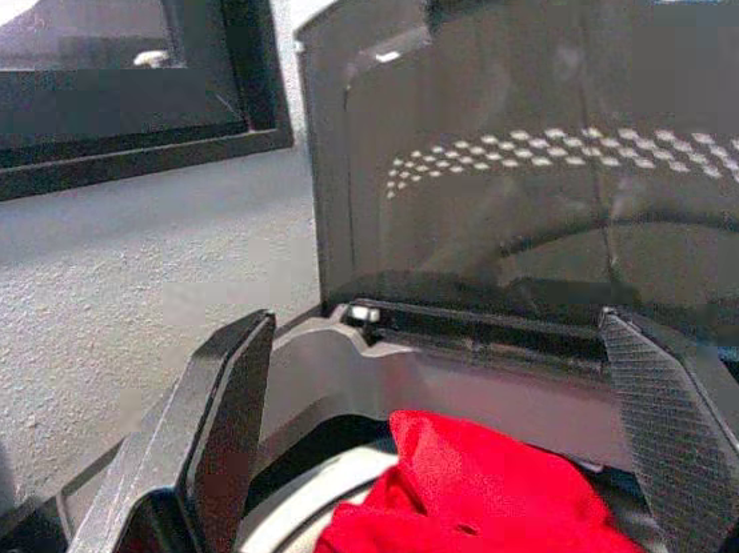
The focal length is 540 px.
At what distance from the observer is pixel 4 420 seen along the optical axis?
0.46 metres

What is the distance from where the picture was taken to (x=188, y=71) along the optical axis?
1.949 ft

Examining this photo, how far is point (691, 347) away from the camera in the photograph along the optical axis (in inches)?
3.50

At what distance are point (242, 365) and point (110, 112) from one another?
0.53 m

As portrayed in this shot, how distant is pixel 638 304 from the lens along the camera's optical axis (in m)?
0.36

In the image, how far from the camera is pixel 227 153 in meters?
0.59

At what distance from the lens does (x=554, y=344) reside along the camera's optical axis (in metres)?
0.40

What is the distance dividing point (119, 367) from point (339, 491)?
0.25m

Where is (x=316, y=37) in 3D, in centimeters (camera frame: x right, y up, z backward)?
(-4.4, 19.9, -44.3)

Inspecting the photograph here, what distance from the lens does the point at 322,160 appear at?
0.47 m

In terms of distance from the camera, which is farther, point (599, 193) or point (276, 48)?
point (276, 48)

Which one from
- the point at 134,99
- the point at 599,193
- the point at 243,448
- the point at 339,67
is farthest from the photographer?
the point at 134,99

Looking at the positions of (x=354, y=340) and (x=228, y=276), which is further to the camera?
(x=228, y=276)

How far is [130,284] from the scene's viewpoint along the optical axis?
534 millimetres

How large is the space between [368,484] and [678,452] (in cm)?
41.1

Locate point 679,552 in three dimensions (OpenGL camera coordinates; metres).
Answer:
(0.047, -0.042, -0.083)

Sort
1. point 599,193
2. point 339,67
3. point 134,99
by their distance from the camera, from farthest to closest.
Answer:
1. point 134,99
2. point 339,67
3. point 599,193

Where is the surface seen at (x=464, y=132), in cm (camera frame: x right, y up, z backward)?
(7.0, 10.5, -39.1)

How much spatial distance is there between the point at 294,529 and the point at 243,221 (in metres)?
0.33

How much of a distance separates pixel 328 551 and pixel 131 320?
0.31 m

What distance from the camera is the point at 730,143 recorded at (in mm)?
300

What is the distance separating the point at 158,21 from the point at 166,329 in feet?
1.07

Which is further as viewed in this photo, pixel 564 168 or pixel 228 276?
pixel 228 276
